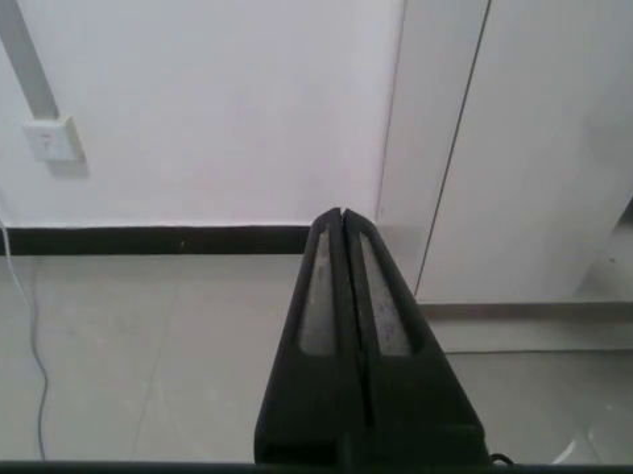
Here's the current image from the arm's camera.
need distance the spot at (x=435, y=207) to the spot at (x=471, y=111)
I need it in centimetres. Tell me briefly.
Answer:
Straight-line distance, the spot at (x=435, y=207) to the spot at (x=471, y=111): 12 cm.
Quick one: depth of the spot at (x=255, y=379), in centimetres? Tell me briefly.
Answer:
The spot at (x=255, y=379) lies at roughly 63 cm from the camera.
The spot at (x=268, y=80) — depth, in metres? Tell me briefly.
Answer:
Measured from the camera, the spot at (x=268, y=80) is 0.64 m away.
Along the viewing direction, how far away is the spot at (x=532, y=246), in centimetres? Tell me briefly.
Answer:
Relative to the camera, the spot at (x=532, y=246) sits at a depth of 56 cm.
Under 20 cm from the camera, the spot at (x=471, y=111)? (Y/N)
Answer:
N
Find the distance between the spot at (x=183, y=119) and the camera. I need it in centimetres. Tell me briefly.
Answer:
The camera is separated from the spot at (x=183, y=119) by 66 cm.
